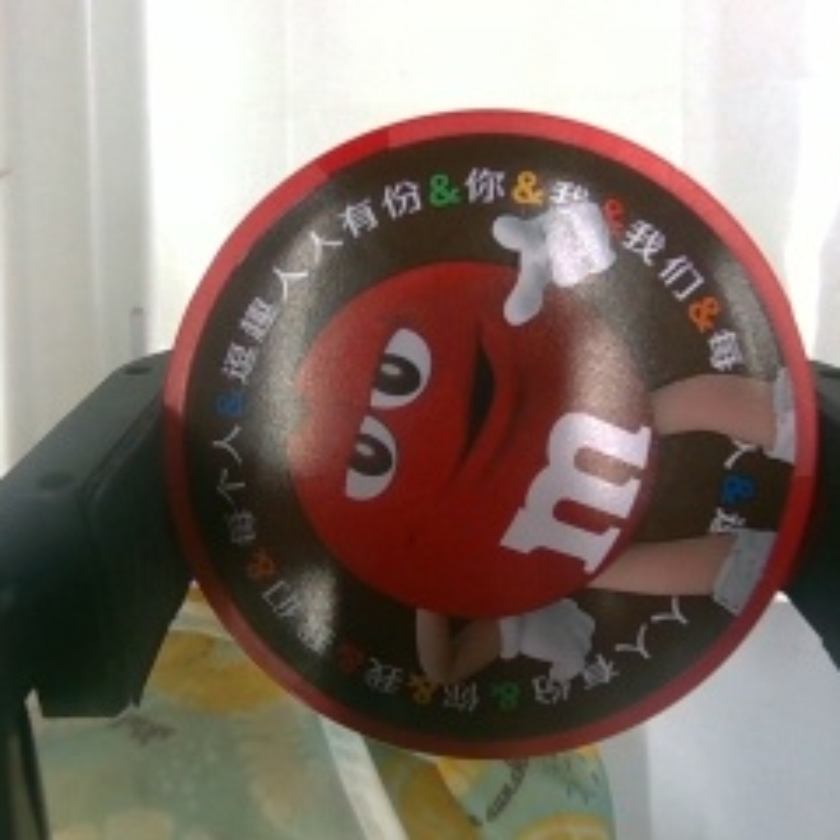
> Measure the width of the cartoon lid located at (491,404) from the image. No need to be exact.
about 3in
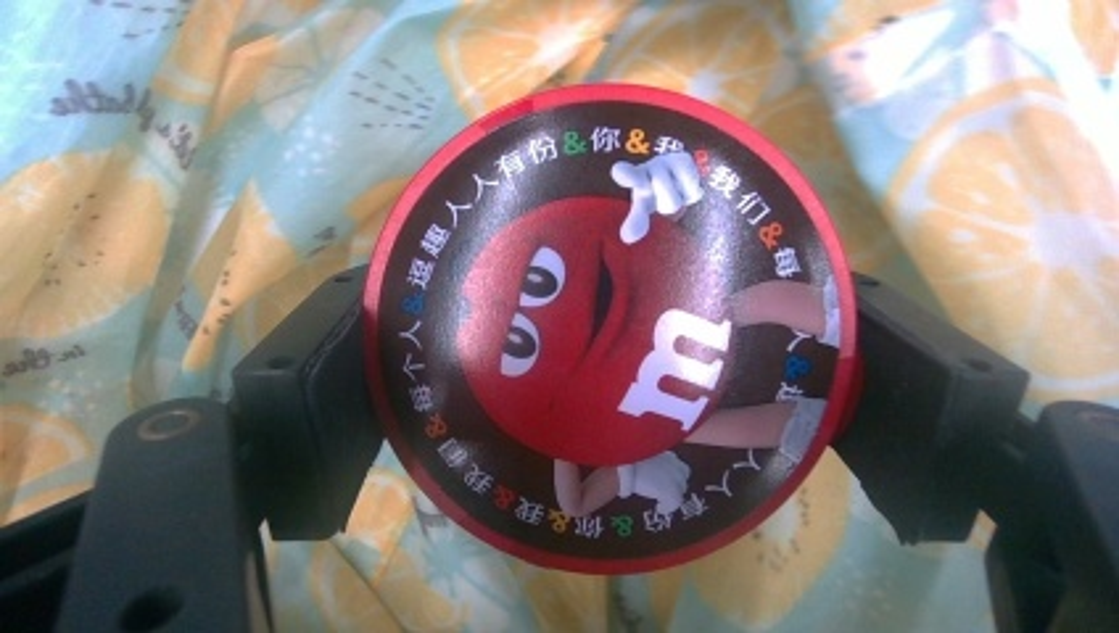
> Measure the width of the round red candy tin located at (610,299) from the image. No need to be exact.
about 3in
